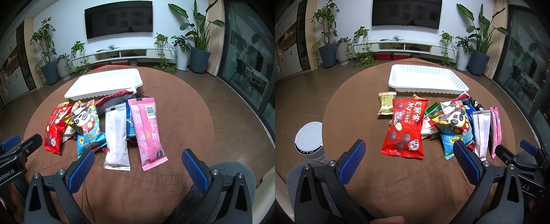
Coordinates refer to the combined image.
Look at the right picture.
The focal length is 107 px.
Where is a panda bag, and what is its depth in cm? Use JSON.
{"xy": [455, 127], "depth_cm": 21.4}
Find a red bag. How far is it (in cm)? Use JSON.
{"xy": [405, 126], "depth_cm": 22.1}
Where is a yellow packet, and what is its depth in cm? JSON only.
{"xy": [386, 104], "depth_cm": 30.4}
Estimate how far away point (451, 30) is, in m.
1.653
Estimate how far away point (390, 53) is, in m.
1.902
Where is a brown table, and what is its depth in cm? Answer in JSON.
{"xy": [352, 110], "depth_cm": 29.6}
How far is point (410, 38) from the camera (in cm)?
183.2
